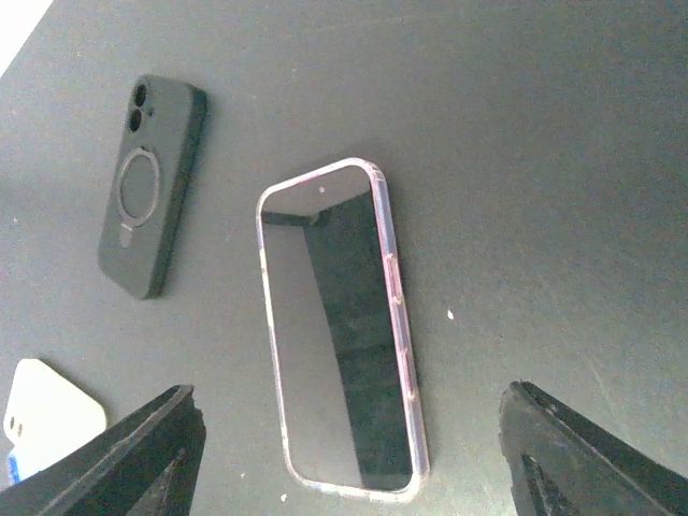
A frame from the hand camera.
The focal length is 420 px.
After a 0.5 m push forward along its pointing axis, is the end effector still shy of the black case at (151, 183)?
(1) No (2) Yes
1
Which way, and how far, should the hand shift sideways to be centered on the black case at (151, 183)?
(1) right by 0.134 m (2) left by 0.134 m
2
